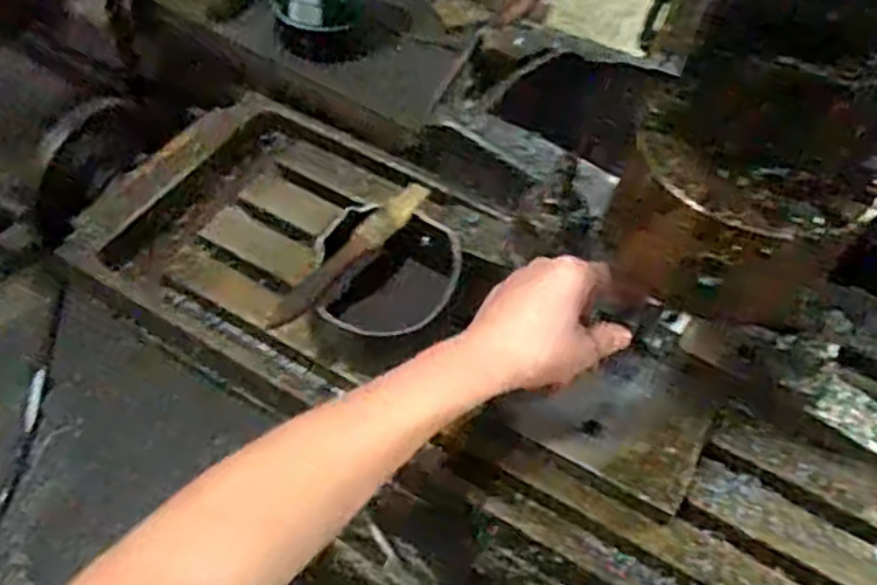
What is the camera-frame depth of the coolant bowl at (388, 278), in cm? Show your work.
Edge pixels: (319, 260), (462, 260)
True span across the line of sight ≈ 9.9 cm
Apparent span = 462 - 319 = 143 px
Focal length ≈ 780 px
Depth = focal length · true span / apparent span = 780 · 9.9 / 143 = 54.0 cm
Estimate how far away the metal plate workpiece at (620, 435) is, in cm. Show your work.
Edge pixels: (501, 403), (683, 501)
True span across the line of sight ≈ 13.3 cm
Apparent span = √((683 - 501)² + (501 - 403)²) = 207 px
Depth = focal length · true span / apparent span = 780 · 13.3 / 207 = 50.1 cm
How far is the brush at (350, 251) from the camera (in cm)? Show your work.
Edge pixels: (276, 328), (423, 186)
True span across the line of sight ≈ 13.7 cm
Apparent span = √((423 - 276)² + (328 - 186)²) = 204 px
Depth = focal length · true span / apparent span = 780 · 13.7 / 204 = 52.4 cm
